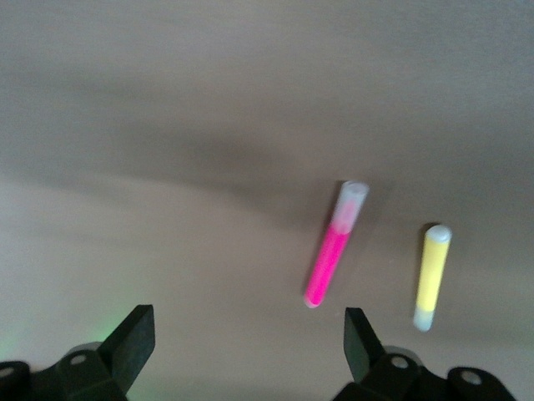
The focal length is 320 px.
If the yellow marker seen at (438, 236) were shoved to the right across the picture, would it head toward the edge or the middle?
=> The edge.
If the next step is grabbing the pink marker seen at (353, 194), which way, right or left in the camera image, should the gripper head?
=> Right.
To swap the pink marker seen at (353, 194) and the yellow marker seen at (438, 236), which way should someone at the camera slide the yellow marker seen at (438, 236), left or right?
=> Left.
